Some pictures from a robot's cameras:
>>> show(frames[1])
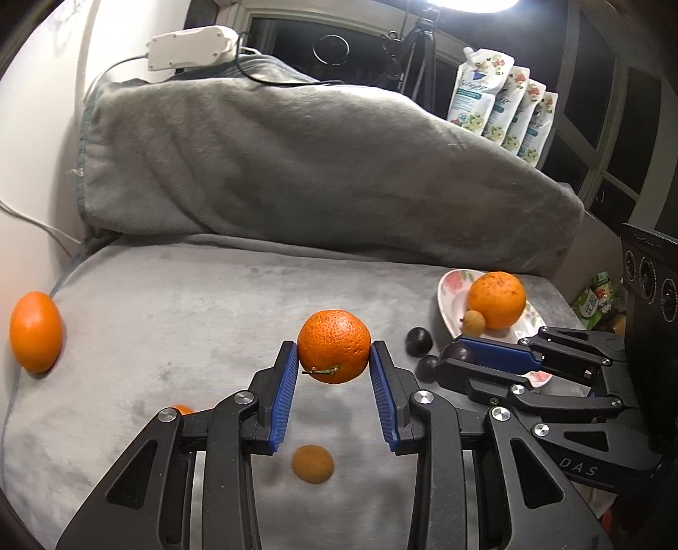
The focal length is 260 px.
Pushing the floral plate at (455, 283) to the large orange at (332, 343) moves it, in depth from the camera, closer
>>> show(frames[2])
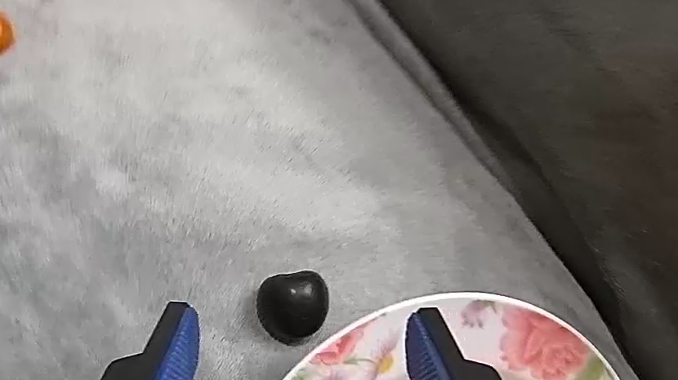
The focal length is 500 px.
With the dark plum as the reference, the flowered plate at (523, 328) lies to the right in the picture.
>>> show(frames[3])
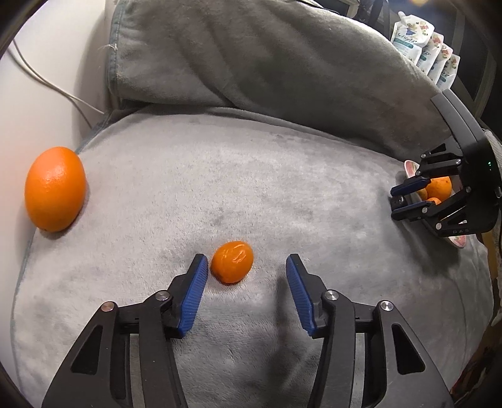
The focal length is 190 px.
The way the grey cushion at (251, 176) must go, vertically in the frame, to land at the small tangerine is down.
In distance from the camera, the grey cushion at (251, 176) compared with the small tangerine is farther.
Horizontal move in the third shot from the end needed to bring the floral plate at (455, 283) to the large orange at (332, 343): left.
